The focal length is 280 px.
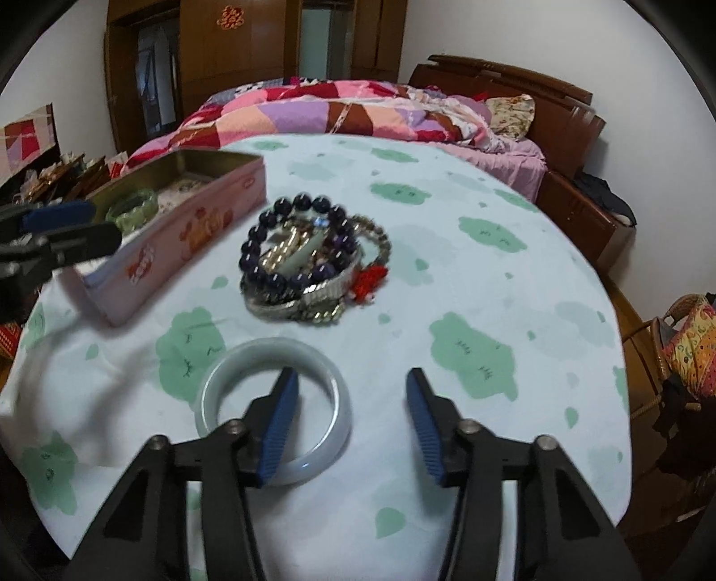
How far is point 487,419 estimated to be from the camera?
117 mm

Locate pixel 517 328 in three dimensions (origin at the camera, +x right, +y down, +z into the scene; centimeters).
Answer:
(11.3, 1.6, 15.9)

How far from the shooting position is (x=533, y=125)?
3.691 ft

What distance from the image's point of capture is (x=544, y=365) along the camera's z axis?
0.137 metres

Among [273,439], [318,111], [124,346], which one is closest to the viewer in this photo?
[273,439]

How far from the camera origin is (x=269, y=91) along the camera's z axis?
0.901 meters

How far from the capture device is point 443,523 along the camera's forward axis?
0.082 m

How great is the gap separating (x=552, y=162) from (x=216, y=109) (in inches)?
74.34

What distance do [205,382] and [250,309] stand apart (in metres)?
0.060

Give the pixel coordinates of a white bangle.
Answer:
[340,410]

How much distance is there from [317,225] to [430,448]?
0.509ft

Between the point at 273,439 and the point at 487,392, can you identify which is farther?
the point at 487,392

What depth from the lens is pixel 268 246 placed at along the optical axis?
0.200 metres

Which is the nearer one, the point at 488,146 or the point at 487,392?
the point at 487,392

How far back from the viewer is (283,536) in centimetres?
7.8

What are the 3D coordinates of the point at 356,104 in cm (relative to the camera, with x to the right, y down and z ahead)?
(2.8, -80.6, 88.9)

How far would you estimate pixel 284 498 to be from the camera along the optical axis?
0.298ft

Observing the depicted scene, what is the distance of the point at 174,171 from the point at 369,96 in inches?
45.77
